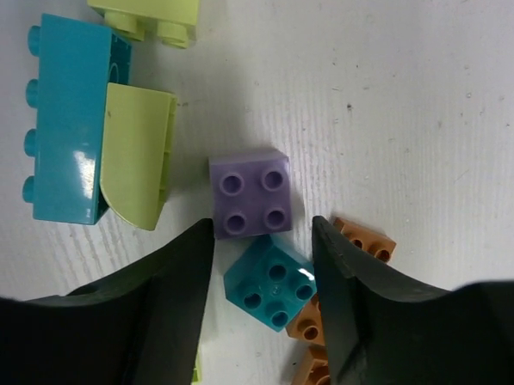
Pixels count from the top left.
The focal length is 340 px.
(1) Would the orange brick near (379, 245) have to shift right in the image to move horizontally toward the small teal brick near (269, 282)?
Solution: no
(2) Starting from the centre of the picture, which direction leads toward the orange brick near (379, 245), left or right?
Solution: right
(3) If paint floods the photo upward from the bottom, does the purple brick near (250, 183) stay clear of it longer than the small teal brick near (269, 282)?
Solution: yes
